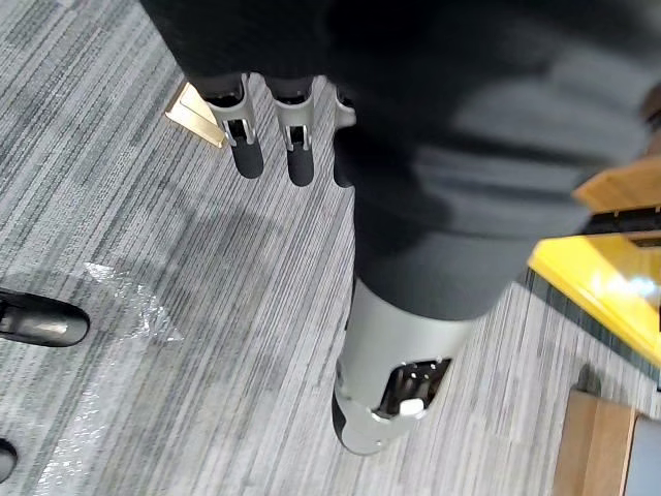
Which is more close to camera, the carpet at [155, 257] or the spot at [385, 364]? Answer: spot at [385, 364]
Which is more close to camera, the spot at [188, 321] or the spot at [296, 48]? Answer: spot at [296, 48]
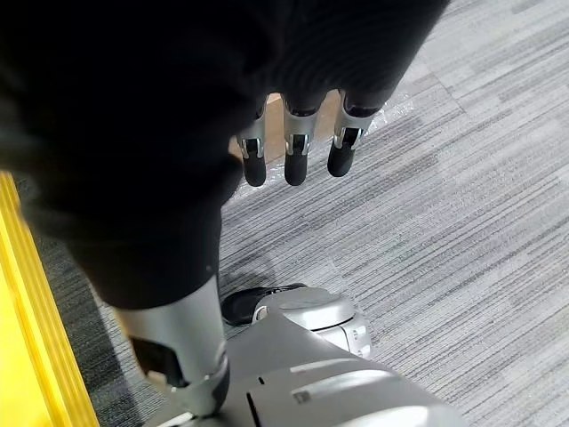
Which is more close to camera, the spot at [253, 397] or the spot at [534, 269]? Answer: spot at [253, 397]
